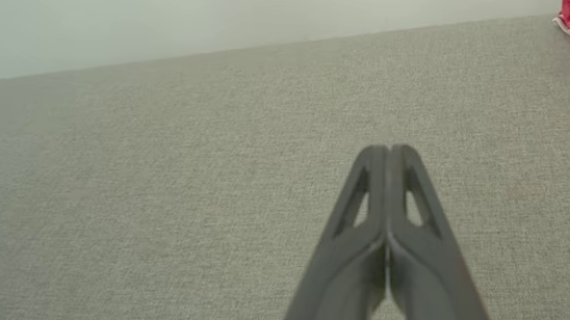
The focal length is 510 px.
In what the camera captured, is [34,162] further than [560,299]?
Yes

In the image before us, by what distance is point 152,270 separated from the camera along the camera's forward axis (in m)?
0.289

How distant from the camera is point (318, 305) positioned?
0.225 ft

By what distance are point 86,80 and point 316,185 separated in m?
0.324

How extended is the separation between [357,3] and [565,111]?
0.359 meters

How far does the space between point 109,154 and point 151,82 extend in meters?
0.108

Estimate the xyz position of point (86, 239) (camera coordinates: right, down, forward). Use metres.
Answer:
(-0.109, 0.044, 0.325)

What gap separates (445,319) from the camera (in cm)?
6.4

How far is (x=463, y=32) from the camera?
405 millimetres

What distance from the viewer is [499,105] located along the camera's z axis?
0.301 m

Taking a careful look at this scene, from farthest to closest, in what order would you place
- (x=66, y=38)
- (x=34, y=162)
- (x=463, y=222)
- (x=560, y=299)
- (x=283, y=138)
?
(x=66, y=38), (x=34, y=162), (x=283, y=138), (x=463, y=222), (x=560, y=299)

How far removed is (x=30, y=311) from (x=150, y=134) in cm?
13.8

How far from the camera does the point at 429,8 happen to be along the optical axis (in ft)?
1.855

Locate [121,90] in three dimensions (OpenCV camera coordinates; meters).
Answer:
(-0.138, -0.060, 0.476)

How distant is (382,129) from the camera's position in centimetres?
31.7

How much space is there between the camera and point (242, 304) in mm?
255

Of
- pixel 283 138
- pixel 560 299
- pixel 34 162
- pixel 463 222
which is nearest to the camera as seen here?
pixel 560 299

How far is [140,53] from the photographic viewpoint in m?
0.728

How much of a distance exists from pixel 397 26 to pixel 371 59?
0.219 meters

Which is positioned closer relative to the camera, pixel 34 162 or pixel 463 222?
pixel 463 222

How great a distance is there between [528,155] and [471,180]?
0.037m

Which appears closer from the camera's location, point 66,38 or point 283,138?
point 283,138

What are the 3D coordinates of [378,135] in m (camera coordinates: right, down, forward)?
(0.057, -0.014, 0.313)
